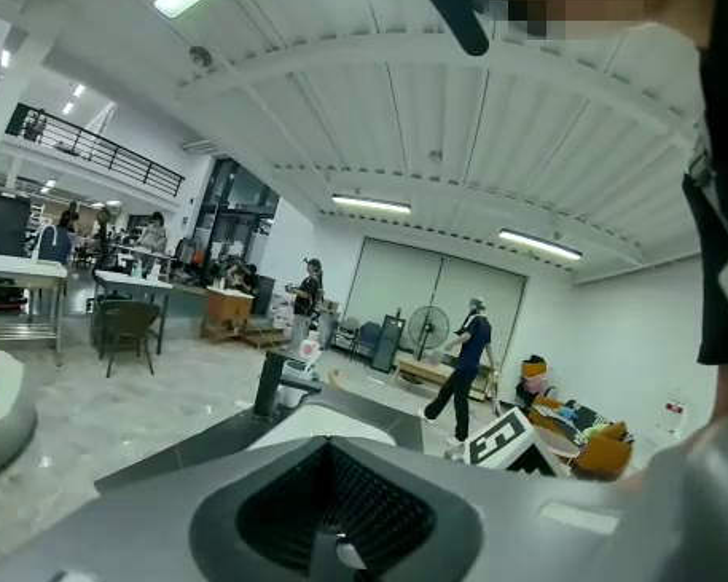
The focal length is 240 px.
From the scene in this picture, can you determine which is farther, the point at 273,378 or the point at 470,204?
the point at 470,204

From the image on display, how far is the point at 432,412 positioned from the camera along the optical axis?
277.0cm

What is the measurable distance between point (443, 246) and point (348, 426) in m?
4.711

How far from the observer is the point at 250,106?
2.207 m

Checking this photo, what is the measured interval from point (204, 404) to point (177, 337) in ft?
5.481

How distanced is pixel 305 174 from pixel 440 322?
3561 mm

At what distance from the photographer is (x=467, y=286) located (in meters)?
4.674

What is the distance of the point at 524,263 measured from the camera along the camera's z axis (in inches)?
174.23

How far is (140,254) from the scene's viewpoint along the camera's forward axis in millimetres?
2860

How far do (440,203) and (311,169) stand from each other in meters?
2.024

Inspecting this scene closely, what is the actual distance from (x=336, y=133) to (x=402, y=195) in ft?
4.837

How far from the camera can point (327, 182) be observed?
364.8cm

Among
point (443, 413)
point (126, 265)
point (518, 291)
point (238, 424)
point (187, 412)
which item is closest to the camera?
point (238, 424)

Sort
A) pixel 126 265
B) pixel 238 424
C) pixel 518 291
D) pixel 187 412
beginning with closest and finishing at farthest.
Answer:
pixel 238 424, pixel 187 412, pixel 126 265, pixel 518 291

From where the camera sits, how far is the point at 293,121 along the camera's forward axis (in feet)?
8.187

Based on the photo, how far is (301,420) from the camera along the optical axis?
602 millimetres

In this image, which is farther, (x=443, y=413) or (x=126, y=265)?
(x=443, y=413)

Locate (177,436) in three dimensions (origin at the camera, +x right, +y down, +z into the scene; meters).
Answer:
(-1.235, 0.952, 1.127)

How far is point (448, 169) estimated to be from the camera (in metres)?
2.803

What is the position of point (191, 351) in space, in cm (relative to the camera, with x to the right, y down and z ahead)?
(-212.5, 71.3, 244.4)

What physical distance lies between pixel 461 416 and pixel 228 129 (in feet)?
15.089

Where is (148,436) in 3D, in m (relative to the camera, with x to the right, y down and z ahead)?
(-1.369, 0.906, 0.992)
